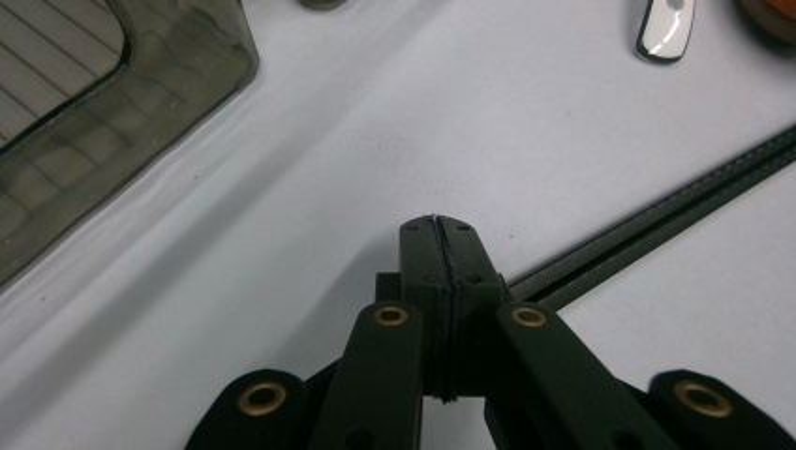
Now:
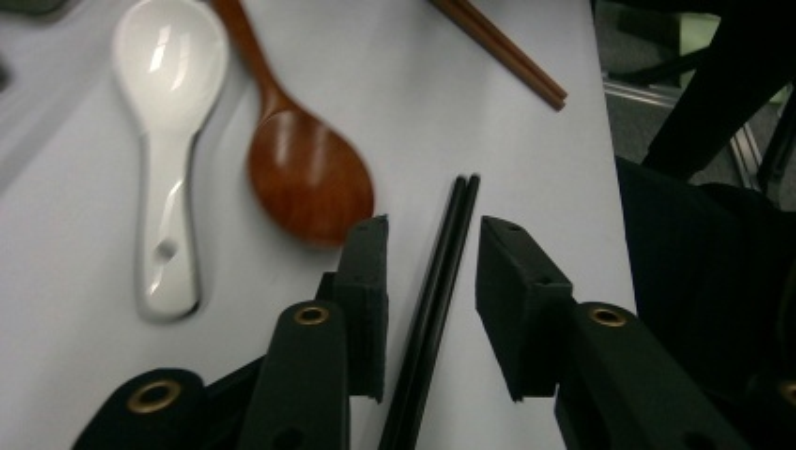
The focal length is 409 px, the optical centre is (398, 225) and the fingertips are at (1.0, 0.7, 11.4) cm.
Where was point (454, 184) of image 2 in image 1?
out of view
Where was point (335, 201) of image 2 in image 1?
out of view
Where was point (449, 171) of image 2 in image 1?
out of view
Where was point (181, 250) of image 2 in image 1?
[691, 5]
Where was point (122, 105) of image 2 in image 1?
out of view
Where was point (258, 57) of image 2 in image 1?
out of view
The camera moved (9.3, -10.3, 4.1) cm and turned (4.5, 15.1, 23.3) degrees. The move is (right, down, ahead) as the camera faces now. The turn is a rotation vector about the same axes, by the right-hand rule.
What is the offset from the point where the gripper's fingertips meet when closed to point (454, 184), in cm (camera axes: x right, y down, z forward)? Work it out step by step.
Match in image 1: out of view, so can't triangulate
Depth ≈ 16.9 cm
Right of the camera = (x - centre x) · depth / focal length = (454 - 398) · 16.9 / 409 = 2.3 cm
Down from the camera = (y - centre y) · depth / focal length = (184 - 225) · 16.9 / 409 = -1.7 cm
Offset = (right, down, depth) - fingertips = (2.3, -1.7, 16.9) - (1.0, 0.7, 11.4) = (1.3, -2.4, 5.5) cm
Between the fingers? no
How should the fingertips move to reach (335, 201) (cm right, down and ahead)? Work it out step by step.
Match in image 1: out of view, so can't triangulate
Depth ≈ 13.9 cm
Right of the camera = (x - centre x) · depth / focal length = (335 - 398) · 13.9 / 409 = -2.1 cm
Down from the camera = (y - centre y) · depth / focal length = (201 - 225) · 13.9 / 409 = -0.8 cm
Offset = (right, down, depth) - fingertips = (-2.1, -0.8, 13.9) - (1.0, 0.7, 11.4) = (-3.1, -1.5, 2.5) cm
Between the fingers? no
